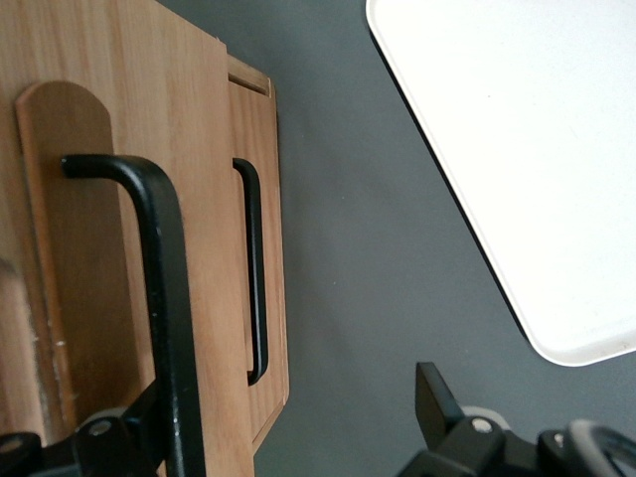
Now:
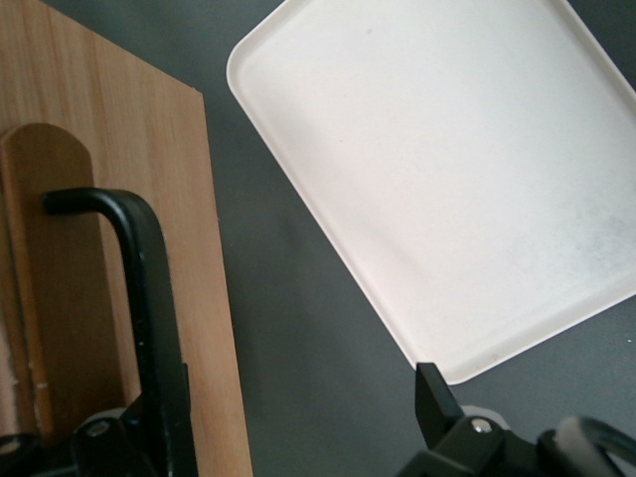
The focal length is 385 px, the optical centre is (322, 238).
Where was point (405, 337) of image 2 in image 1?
[524, 313]
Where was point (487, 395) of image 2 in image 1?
[603, 380]
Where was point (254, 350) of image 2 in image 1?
[354, 309]
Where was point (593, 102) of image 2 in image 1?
out of view
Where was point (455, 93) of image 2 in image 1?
out of view
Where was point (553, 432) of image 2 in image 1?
on the gripper
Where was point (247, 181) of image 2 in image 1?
[372, 131]
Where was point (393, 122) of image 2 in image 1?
[555, 81]
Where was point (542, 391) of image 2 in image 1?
out of view
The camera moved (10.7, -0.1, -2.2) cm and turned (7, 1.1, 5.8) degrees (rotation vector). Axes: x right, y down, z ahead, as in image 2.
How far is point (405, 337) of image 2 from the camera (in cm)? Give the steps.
In image 1: (524, 313)
Lens distortion: small
Without the rotation = (524, 313) rotated by (-7, -1.1, -5.8) degrees = (529, 341)
Parallax in x = 529 - 405 = 124 px
Pixels from centre = 529 - 322 = 207 px
Depth = (focal length * move right - pixels from centre * move ahead) / parallax = (385 * 10.7 - 207 * (-2.2)) / 124 = (4119.5 - (-455.4)) / 124 = 4574.9 / 124 = 36.9 cm
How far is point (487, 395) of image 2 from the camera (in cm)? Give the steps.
In image 1: (603, 380)
Lens distortion: small
Without the rotation = (603, 380) rotated by (-7, -1.1, -5.8) degrees = (621, 403)
Parallax in x = 621 - 487 = 134 px
Pixels from centre = 621 - 322 = 299 px
Depth = (focal length * move right - pixels from centre * move ahead) / parallax = (385 * 10.7 - 299 * (-2.2)) / 134 = (4119.5 - (-657.8)) / 134 = 4777.3 / 134 = 35.7 cm
